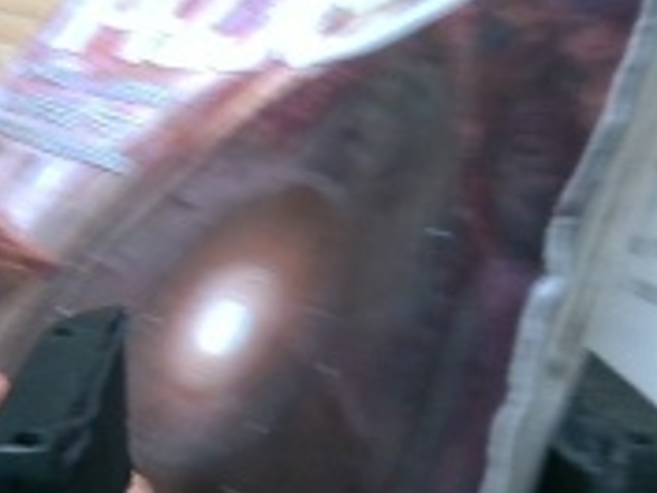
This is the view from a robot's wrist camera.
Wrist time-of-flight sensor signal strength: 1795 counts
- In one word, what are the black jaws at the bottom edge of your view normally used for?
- Gripping
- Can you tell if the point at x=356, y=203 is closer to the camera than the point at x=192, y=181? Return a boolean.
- true
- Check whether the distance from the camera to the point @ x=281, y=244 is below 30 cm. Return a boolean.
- true
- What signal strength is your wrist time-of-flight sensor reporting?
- 1795 counts
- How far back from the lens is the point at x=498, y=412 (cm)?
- 8.2 cm
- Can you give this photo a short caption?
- Blurry close-up of a shiny package
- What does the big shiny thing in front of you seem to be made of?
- It seems to be made of glossy plastic film.
